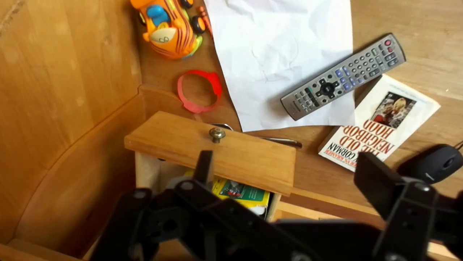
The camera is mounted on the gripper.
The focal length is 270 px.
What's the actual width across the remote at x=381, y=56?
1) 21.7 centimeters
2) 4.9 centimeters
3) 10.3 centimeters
2) 4.9 centimeters
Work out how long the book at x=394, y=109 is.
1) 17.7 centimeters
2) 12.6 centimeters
1) 17.7 centimeters
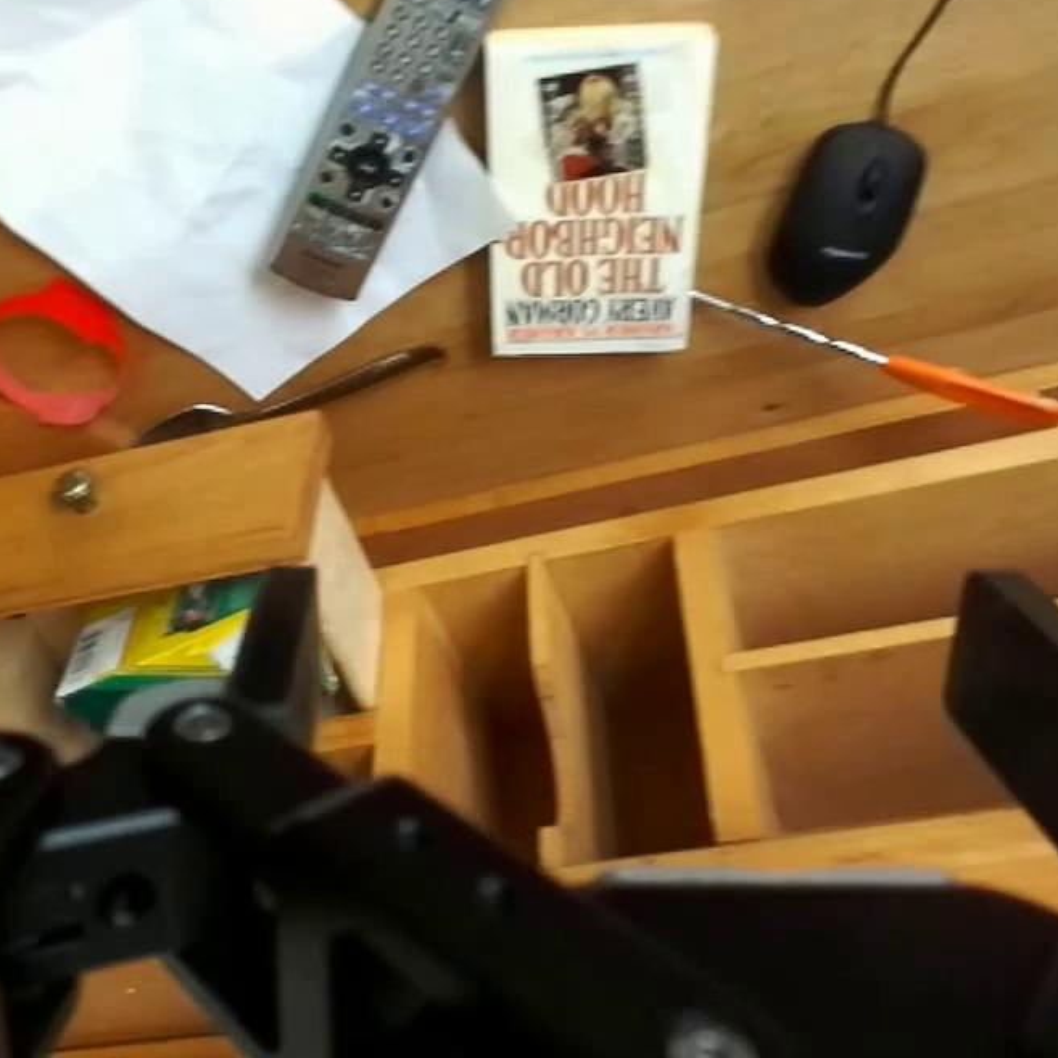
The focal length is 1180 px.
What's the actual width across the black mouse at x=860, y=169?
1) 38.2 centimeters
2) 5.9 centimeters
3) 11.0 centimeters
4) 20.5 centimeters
2) 5.9 centimeters
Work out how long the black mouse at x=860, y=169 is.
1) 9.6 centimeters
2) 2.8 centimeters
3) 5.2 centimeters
1) 9.6 centimeters
